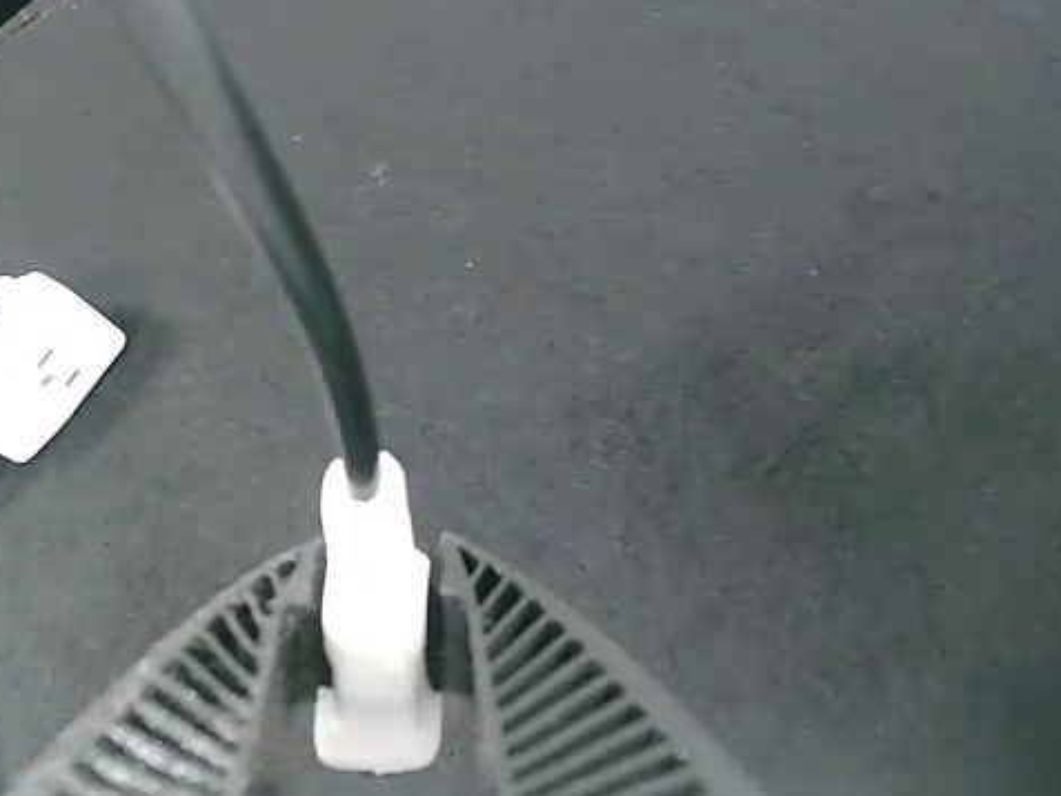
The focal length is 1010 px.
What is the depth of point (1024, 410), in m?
0.214
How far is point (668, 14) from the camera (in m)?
0.282
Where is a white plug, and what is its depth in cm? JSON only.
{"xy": [372, 665], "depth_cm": 12.1}
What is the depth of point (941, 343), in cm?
22.4
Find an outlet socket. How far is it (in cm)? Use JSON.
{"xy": [38, 363], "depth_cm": 28.1}
